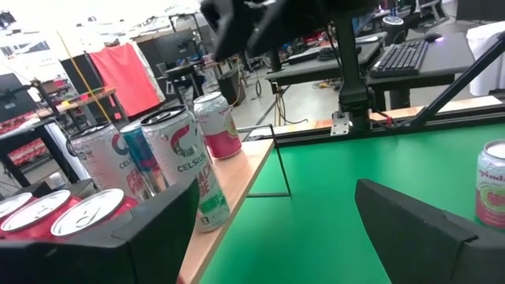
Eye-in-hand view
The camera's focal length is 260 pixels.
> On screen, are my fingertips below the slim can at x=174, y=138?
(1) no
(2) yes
(2)
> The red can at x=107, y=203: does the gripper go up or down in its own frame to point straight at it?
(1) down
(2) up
(1)
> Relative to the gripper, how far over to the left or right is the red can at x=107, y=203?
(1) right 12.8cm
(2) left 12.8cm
(2)
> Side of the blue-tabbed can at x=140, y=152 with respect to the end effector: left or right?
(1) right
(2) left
(2)
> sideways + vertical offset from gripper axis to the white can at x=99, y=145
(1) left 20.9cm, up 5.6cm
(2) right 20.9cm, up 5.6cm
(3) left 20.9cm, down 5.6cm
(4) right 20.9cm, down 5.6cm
(3)
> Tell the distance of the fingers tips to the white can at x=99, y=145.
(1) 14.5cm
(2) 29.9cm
(2)
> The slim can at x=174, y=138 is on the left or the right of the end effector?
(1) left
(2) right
(1)
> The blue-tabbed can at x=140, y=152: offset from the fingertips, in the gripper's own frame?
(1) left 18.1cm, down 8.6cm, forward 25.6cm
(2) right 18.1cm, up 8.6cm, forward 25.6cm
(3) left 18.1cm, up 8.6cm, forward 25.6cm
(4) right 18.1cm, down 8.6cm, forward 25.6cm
(1)
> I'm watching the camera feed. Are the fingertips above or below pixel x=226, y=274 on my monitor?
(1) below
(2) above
(2)
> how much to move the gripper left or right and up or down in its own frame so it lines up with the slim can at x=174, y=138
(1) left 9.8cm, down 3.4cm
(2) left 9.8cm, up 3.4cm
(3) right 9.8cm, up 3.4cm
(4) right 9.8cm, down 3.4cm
(1)
